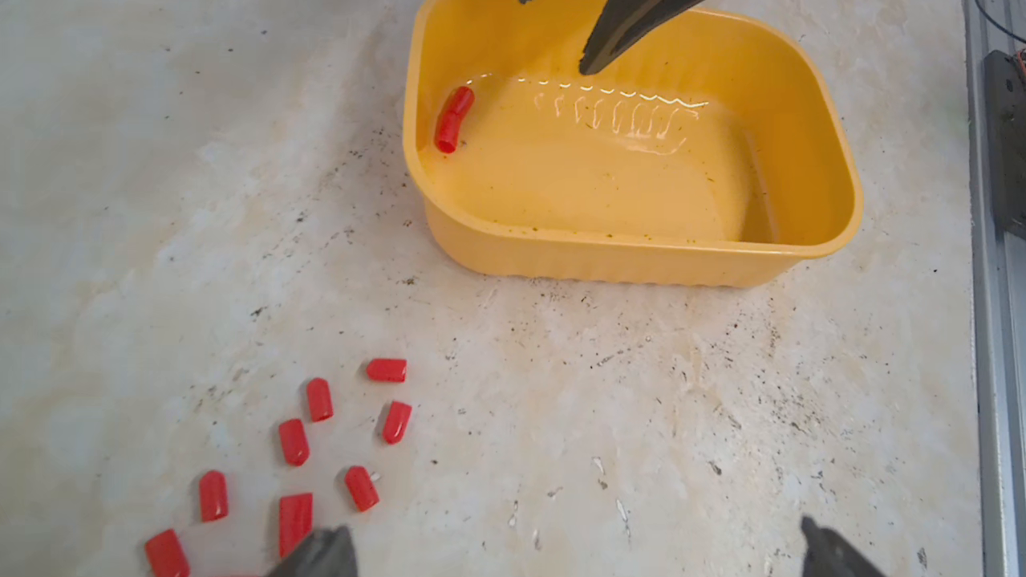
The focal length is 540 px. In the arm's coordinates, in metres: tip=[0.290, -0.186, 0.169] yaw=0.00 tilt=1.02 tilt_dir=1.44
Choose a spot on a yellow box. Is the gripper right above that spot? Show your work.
Yellow box: pixel (669, 168)
Going straight down, the gripper lands at: (482, 563)
Error right in the picture ~ 0.107 m
Error up in the picture ~ 0.208 m
Picture right, in the arm's axes = (cos(yaw), sin(yaw)) = (cos(0.00), sin(0.00)) = (1.000, 0.000)
Picture up, in the arm's axes = (-sin(yaw), cos(yaw)) = (0.000, 1.000)
Move = error right * picture right + error up * picture up = 0.107 * (1.000, 0.000) + 0.208 * (0.000, 1.000) = (0.107, 0.208) m
Target = tip + move = (0.290, -0.186) + (0.107, 0.208) = (0.397, 0.022) m
Length of the move = sqrt(0.107**2 + 0.208**2) = 0.234 m
Lined up (within 0.02 m)? 0.234 >= 0.02, so no
